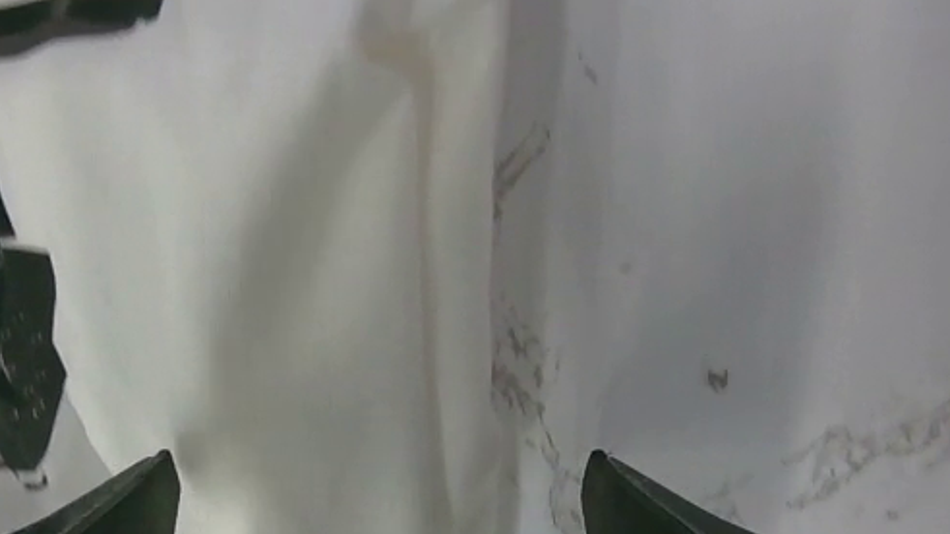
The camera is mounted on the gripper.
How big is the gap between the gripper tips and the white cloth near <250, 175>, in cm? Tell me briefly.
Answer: The distance separating the white cloth near <250, 175> from the fingertips is 6.5 cm.
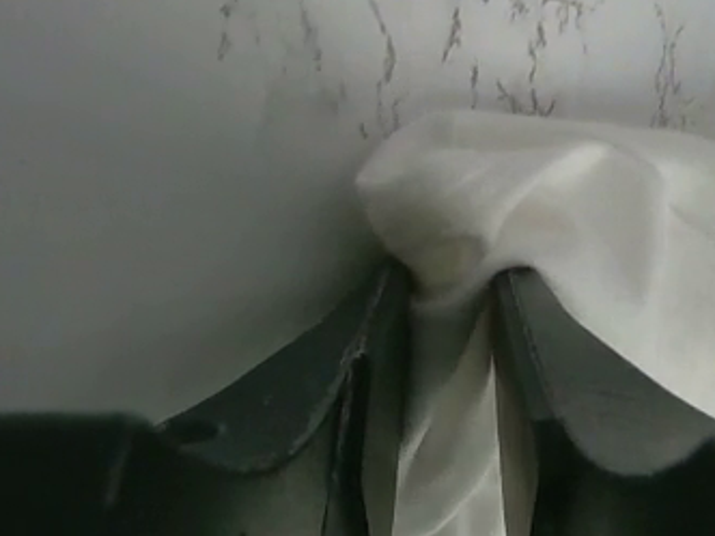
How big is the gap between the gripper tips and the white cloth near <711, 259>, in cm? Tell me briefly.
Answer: The distance separating the white cloth near <711, 259> from the fingertips is 7.6 cm.
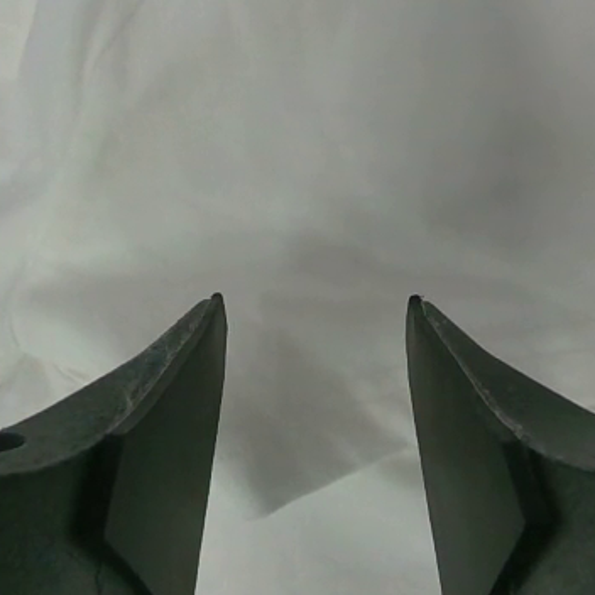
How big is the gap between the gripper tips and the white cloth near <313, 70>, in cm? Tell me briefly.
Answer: The distance separating the white cloth near <313, 70> from the fingertips is 7.1 cm.
